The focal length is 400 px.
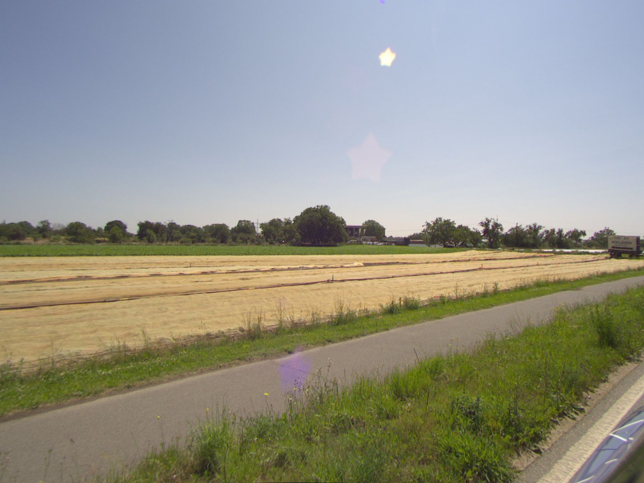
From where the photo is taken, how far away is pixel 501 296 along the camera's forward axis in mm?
14982

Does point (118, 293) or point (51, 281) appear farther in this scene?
point (51, 281)

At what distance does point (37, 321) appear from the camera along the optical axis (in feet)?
34.9

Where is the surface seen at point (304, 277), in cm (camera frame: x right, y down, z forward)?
(-112, 224, 2538)

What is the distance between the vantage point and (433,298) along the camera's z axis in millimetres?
15901

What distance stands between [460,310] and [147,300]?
1100cm

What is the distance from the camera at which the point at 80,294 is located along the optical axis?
1653cm

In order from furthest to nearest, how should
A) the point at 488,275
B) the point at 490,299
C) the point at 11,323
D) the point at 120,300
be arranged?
the point at 488,275 > the point at 120,300 > the point at 490,299 > the point at 11,323

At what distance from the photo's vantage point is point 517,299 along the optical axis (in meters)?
14.2

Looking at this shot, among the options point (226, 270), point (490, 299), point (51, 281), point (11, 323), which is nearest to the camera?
point (11, 323)

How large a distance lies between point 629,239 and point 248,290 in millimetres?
60341

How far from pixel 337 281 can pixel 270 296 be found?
7283mm

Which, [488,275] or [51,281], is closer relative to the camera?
[51,281]

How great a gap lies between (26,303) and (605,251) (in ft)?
249

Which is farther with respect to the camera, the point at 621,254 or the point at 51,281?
the point at 621,254

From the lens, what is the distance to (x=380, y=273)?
2802cm

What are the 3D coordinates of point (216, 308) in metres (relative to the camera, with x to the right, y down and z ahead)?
(-3.42, 2.09, 12.85)

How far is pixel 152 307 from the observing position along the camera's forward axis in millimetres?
13075

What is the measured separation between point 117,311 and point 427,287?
13.5 metres

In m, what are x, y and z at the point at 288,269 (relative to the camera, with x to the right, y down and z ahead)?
(-2.79, 2.24, 33.44)

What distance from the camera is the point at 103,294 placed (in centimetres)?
1627

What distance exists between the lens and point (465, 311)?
1181 centimetres

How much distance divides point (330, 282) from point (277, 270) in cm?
1100
